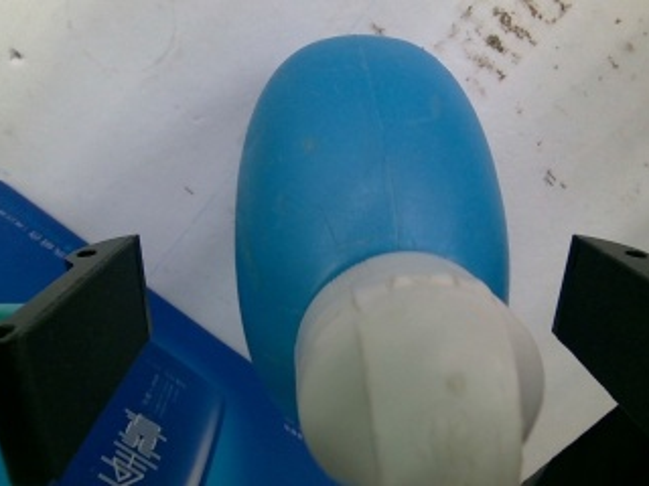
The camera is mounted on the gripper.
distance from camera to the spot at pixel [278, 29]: 0.21 meters
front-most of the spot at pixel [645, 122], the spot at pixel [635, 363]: the spot at pixel [635, 363]
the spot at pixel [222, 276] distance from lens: 0.25 meters
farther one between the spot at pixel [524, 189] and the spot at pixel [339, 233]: the spot at pixel [524, 189]
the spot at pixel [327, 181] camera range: 0.07 meters
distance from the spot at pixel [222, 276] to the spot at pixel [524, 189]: 0.18 meters
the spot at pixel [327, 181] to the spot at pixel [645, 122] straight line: 0.26 meters
